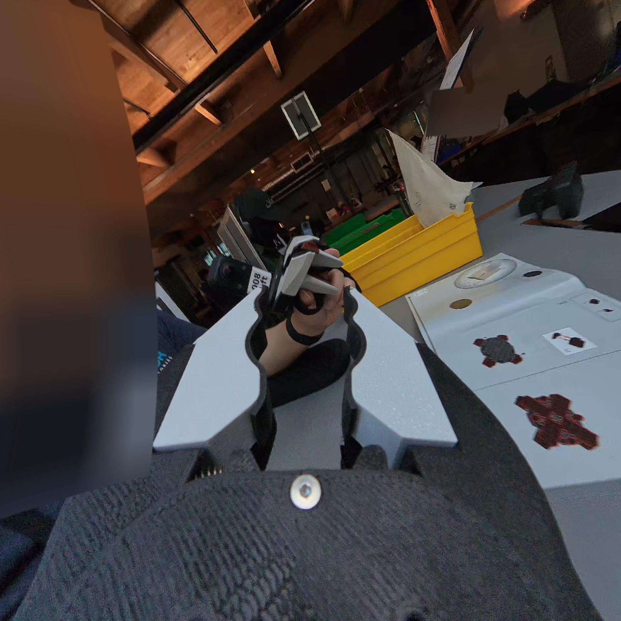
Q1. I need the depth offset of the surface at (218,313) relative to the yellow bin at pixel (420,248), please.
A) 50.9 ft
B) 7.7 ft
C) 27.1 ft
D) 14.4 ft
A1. B

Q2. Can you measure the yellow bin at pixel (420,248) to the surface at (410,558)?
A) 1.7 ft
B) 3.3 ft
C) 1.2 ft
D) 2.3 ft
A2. A

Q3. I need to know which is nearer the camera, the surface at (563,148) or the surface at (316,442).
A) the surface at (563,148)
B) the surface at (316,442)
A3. B

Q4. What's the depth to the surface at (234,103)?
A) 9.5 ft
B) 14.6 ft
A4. B

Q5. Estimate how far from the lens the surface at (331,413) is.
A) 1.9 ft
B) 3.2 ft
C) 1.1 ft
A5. C

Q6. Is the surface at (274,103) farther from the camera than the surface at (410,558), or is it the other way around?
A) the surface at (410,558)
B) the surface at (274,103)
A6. B

